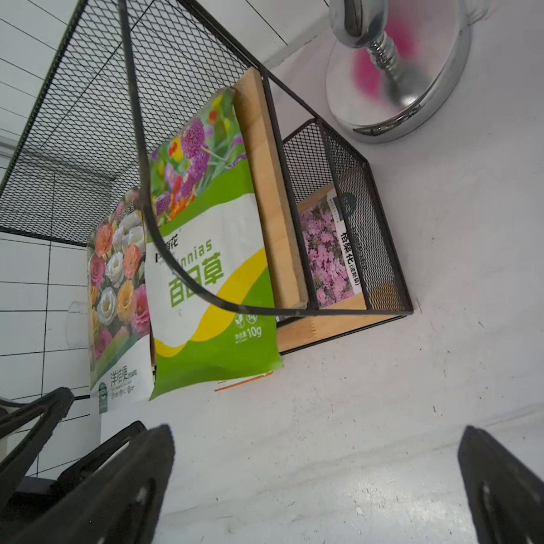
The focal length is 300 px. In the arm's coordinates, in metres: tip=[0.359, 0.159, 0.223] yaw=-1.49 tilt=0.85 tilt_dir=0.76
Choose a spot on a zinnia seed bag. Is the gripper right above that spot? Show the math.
Zinnia seed bag: pixel (213, 344)
Going straight down, the gripper lands at: (459, 372)
Offset right in the image ≈ -0.102 m
Offset up in the image ≈ 0.023 m
Image right, in the arm's axes = (cos(yaw), sin(yaw)) = (cos(-1.49), sin(-1.49)) = (0.081, -0.997)
Image up, in the arm's axes = (-sin(yaw), cos(yaw)) = (0.997, 0.081)
Move = offset right * image right + offset up * image up = -0.102 * (0.081, -0.997) + 0.023 * (0.997, 0.081) = (0.015, 0.104) m
New position = tip + move = (0.359, 0.159) + (0.015, 0.104) = (0.374, 0.263) m
Distance to move = sqrt(0.015^2 + 0.104^2) = 0.105 m
Lined up (within 0.02 m)? 0.105 >= 0.02, so no
